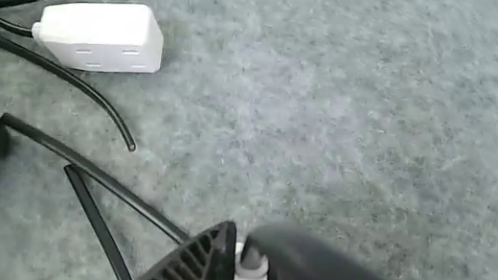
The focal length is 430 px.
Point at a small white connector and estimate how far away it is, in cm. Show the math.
Location: (102, 37)
Edges: (96, 71), (98, 3)
Size in the image = sqrt((98 - 96)**2 + (71 - 3)**2) = 68 px
Actual size ~ 3.3 cm
Distance = focal length * actual size / size in the image = 430 * 3.3 / 68 = 20.9 cm
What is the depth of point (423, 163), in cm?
21.7
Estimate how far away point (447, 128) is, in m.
0.224
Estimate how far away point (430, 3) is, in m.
0.251
